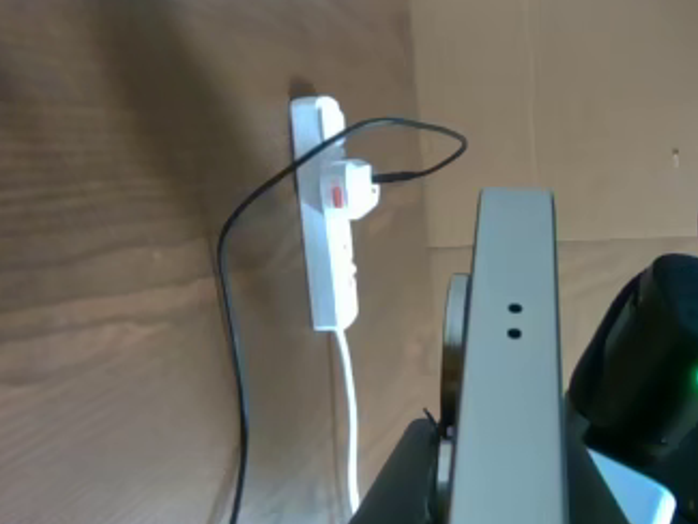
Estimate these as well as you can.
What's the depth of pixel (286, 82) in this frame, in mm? approximately 600 mm
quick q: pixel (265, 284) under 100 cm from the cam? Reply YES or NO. YES
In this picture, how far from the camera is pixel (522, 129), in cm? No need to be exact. approximately 93 cm
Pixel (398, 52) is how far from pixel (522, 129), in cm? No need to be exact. approximately 20 cm
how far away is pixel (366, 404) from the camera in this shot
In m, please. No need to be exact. approximately 0.75 m
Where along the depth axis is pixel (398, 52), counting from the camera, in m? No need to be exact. approximately 0.91 m
